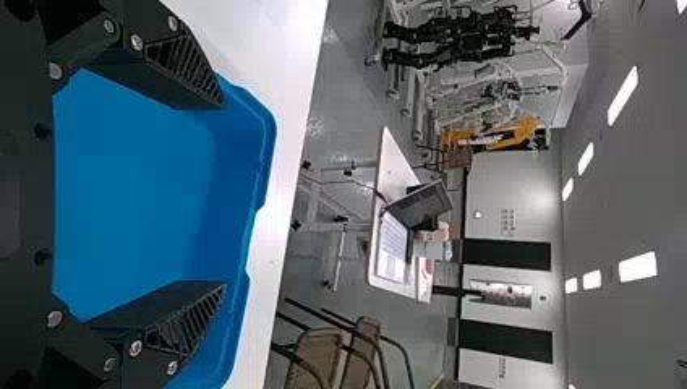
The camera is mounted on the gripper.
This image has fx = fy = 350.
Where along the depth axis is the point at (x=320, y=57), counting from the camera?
Roughly 2.38 m
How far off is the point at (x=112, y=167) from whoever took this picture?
Roughly 0.33 m
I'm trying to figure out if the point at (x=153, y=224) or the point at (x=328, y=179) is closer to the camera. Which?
The point at (x=153, y=224)
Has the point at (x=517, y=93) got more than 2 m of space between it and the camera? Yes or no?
Yes
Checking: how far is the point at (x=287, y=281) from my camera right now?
Roughly 2.01 m
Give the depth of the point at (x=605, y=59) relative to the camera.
Roughly 5.51 m
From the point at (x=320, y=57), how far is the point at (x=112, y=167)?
Roughly 2.23 m
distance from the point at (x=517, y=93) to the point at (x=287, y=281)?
Roughly 3.35 m
